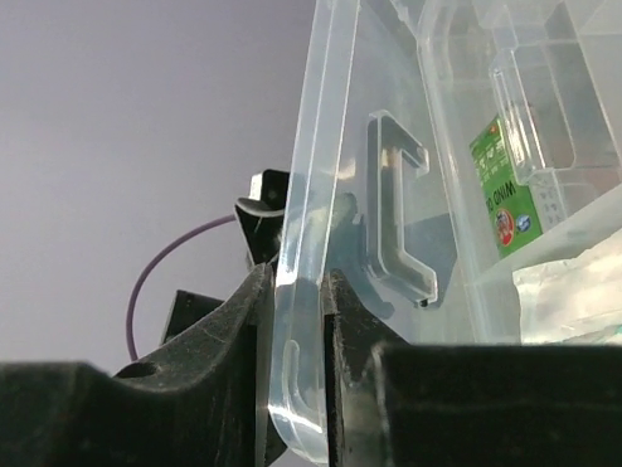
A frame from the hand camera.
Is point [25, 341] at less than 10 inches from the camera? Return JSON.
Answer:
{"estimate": false}
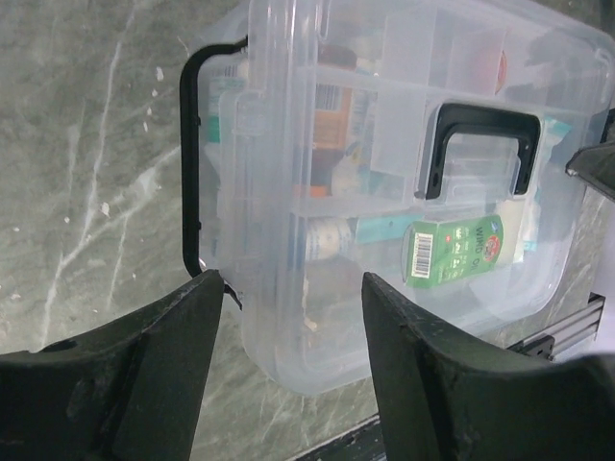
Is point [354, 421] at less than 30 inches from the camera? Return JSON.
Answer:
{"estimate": true}
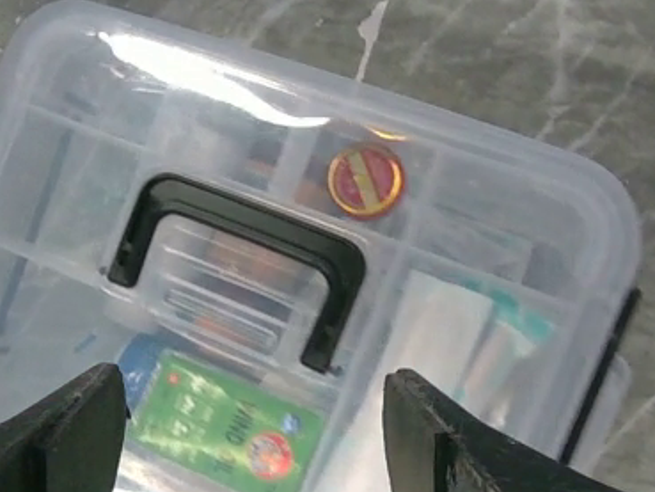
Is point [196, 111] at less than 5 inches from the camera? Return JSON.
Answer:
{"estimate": false}
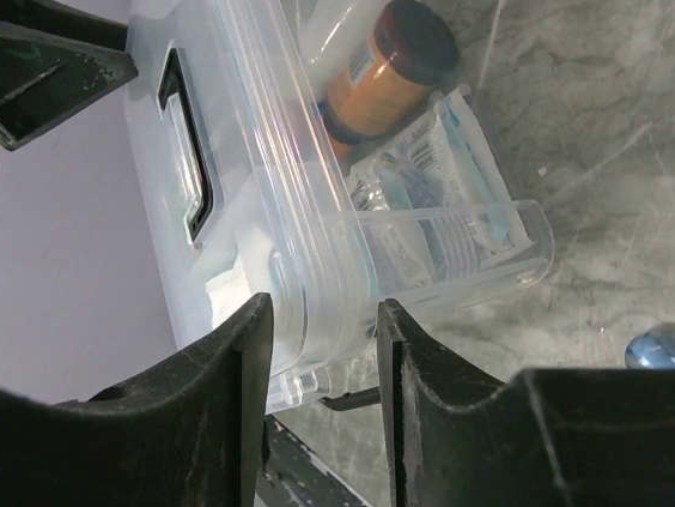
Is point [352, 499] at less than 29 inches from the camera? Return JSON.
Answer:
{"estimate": true}
